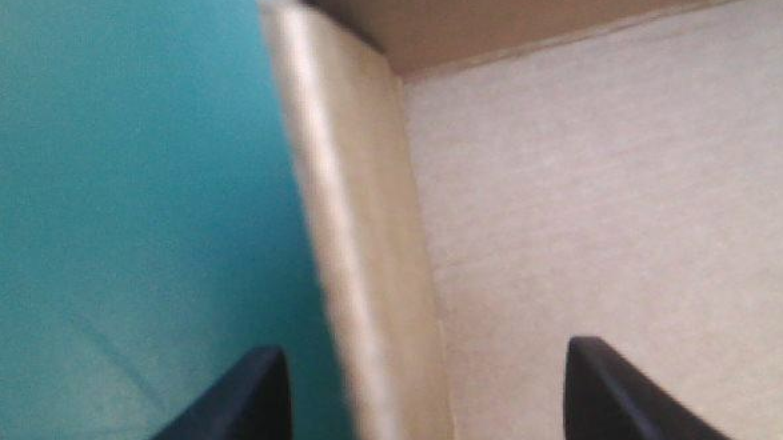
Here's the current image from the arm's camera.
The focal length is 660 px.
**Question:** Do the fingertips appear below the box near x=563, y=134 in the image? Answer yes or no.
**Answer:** yes

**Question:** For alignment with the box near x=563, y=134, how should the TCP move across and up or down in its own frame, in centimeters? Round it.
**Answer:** 4 right / 3 up

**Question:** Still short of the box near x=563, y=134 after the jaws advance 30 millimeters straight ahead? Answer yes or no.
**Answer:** yes

